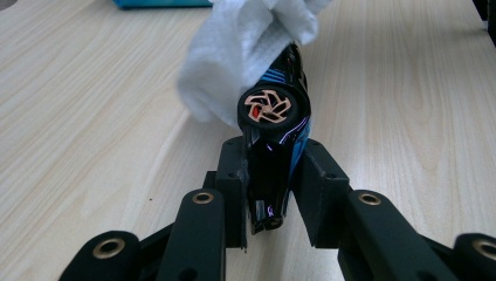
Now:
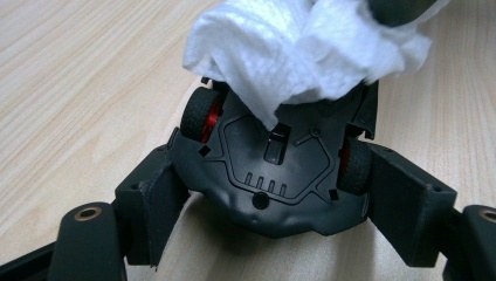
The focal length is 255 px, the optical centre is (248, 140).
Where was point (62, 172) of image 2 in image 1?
[53, 231]
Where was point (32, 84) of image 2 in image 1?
[16, 149]
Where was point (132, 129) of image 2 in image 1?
[116, 184]
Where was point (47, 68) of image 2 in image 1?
[30, 132]
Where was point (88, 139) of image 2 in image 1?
[75, 197]
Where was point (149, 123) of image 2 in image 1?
[130, 177]
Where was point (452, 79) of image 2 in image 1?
[379, 118]
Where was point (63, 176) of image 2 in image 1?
[54, 234]
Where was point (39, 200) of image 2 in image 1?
[31, 260]
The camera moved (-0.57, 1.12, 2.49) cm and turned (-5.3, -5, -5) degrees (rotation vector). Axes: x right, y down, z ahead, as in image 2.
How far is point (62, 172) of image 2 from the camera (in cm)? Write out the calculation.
Match in image 1: (53, 231)
Lens distortion: small
With the camera's turn undone = (53, 231) rotated by (5.3, 5, 5) degrees = (85, 186)
Shift in x = 85 - 62 = 23 px
Pixels from centre = 85 - 248 = -163 px
Depth = (focal length × move right - pixels from centre × move ahead) / shift = (255 × (-0.57) - (-163) × 2.49) / 23 = (-145.35 - (-405.87)) / 23 = 260.52 / 23 = 11.3 cm
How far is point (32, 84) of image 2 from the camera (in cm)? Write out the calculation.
Match in image 1: (16, 149)
Lens distortion: small
With the camera's turn undone = (16, 149) rotated by (5.3, 5, 5) degrees = (54, 108)
Shift in y = 108 - 84 = 24 px
Pixels from centre = 108 - 140 = -32 px
Depth = (focal length × move down - pixels from centre × move ahead) / shift = (255 × 1.12 - (-32) × 2.49) / 24 = (285.6 - (-79.68)) / 24 = 365.28 / 24 = 15.2 cm
